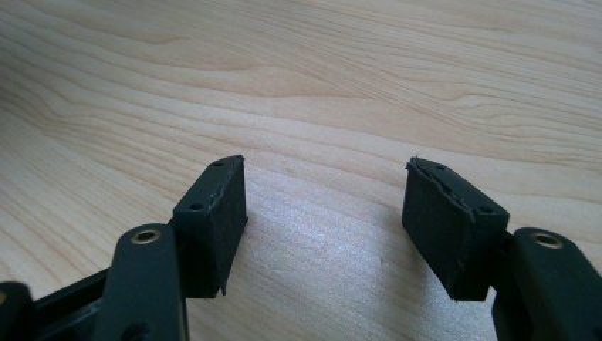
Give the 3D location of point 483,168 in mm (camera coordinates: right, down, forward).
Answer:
(72, -1, 120)

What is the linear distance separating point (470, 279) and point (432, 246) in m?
0.012

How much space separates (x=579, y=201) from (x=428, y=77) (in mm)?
81

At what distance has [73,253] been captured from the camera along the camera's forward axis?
0.326 ft

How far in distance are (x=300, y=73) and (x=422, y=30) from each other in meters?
0.081

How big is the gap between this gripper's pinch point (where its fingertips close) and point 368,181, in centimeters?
1.7

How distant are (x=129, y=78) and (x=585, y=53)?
0.785 ft

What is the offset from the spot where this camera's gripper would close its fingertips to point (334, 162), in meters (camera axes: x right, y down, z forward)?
(0.004, -0.009, 0.009)

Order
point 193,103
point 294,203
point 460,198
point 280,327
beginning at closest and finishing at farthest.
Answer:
point 460,198 → point 280,327 → point 294,203 → point 193,103

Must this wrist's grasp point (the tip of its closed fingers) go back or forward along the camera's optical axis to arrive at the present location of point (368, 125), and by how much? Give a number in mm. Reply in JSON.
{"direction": "forward", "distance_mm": 21}

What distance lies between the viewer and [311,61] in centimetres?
16.0

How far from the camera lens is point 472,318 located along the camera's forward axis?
0.291ft

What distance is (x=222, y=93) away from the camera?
0.145 meters

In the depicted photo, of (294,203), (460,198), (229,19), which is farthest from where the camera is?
(229,19)

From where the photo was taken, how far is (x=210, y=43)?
0.553ft

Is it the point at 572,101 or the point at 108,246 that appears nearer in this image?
the point at 108,246

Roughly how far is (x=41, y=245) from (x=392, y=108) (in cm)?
14.3

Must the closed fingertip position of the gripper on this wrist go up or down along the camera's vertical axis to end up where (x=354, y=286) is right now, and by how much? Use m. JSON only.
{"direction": "down", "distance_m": 0.029}

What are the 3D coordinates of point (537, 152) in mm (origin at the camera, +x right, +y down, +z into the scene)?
(97, -7, 125)

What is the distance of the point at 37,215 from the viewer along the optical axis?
0.107 meters

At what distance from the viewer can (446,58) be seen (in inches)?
6.39

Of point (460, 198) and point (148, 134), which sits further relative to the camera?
point (148, 134)

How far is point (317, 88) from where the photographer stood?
0.483 feet

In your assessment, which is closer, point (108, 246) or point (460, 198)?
point (460, 198)

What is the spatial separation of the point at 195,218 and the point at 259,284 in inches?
1.50

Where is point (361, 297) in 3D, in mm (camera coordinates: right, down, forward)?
(18, 38, 92)

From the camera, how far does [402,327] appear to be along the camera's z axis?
3.44 inches
